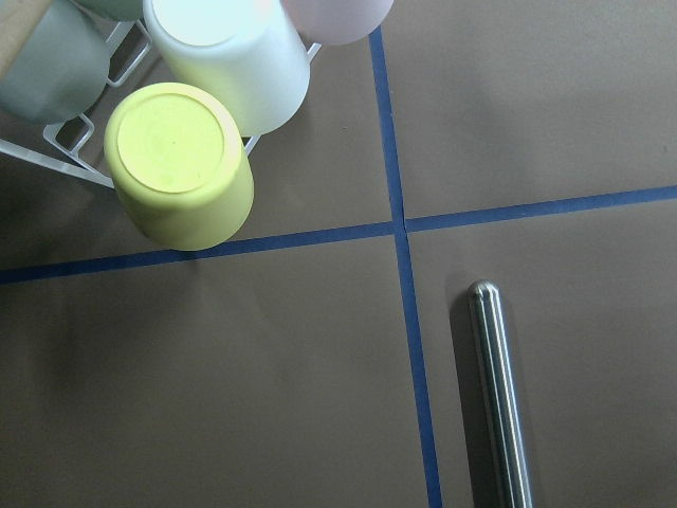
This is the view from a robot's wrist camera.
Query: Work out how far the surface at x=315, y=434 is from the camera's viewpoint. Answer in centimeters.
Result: 36.2 centimeters.
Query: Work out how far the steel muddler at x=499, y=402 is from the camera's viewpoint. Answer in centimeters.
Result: 34.4 centimeters.
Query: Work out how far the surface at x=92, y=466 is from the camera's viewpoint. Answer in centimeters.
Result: 36.1 centimeters.
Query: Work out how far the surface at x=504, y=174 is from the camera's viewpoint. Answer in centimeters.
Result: 36.5 centimeters.
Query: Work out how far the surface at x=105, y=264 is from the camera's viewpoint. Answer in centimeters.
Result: 36.4 centimeters.
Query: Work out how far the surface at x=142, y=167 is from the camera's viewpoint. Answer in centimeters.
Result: 20.6 centimeters.
